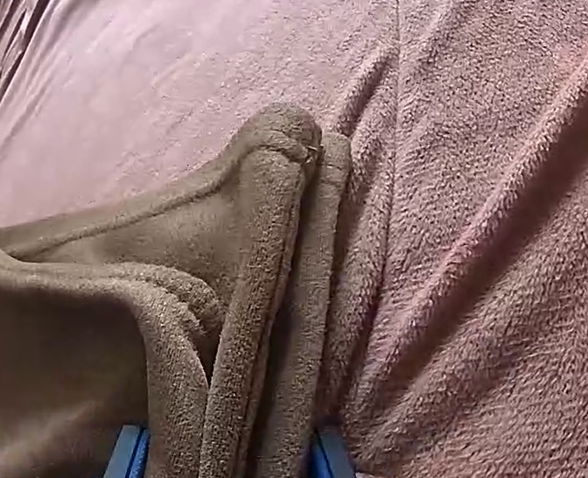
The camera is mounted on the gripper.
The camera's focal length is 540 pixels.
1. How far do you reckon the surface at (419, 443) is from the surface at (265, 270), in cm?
5.7 cm
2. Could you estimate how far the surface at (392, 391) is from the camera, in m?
0.135 m
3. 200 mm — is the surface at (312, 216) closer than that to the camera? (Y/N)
Y
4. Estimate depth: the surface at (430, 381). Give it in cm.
13.0 cm
